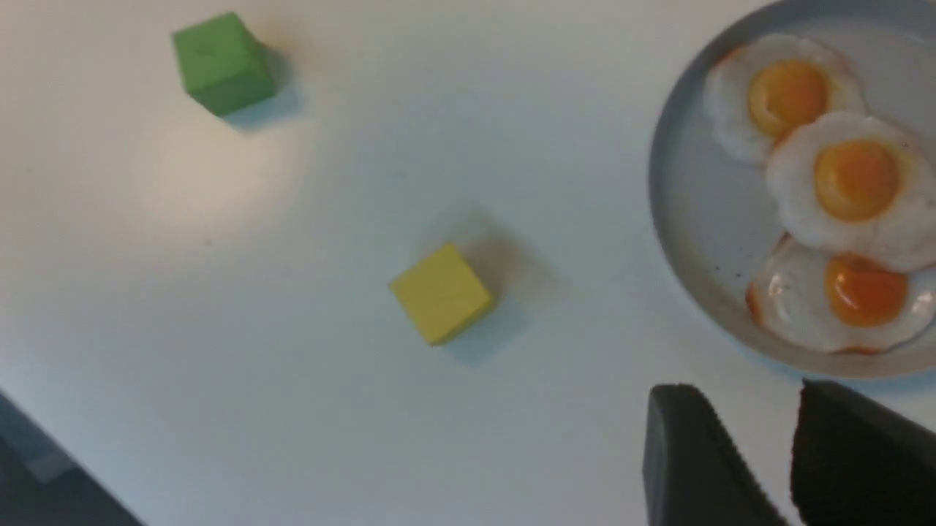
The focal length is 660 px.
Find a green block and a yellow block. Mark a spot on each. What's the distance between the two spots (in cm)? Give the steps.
Green block: pixel (222, 61), depth ≈ 32.6 cm
Yellow block: pixel (441, 292), depth ≈ 30.1 cm
Difference across the image ≈ 15.6 cm
Depth difference = 32.6 - 30.1 = 2.5 cm
Distance = √(difference across the image² + depth difference²) = √(15.6² + 2.5²) = 15.8 cm
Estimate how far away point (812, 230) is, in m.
0.312
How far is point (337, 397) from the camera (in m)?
0.332
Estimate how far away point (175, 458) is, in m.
0.333
